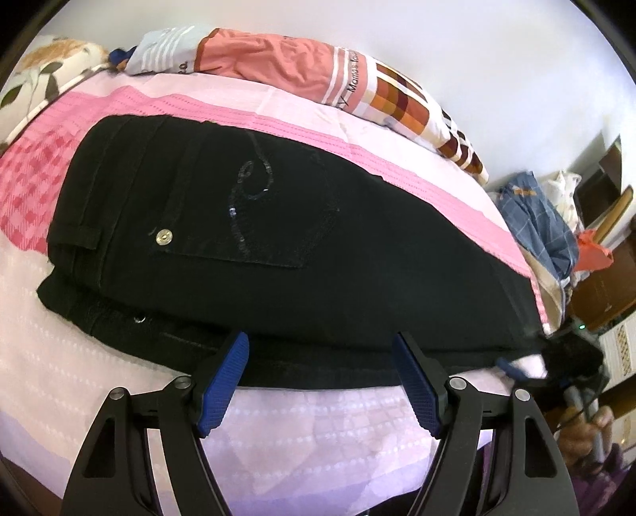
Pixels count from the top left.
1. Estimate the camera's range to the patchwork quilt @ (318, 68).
About 36 centimeters from the camera.
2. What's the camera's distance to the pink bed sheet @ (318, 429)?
Maybe 13 centimeters.
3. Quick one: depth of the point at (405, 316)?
Its depth is about 19 centimeters.
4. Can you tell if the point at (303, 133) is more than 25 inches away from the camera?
Nope.
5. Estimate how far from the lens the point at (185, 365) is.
It's 11 centimeters away.
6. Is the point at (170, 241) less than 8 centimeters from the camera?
Nope.
